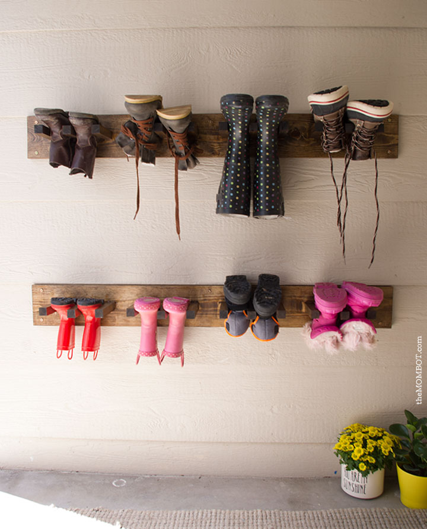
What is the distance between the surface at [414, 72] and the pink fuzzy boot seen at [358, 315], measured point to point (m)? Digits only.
0.81

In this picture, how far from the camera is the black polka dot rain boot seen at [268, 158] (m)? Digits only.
1.51

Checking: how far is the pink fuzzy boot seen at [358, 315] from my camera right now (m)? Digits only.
1.56

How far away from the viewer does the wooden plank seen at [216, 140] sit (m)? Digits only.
1.62

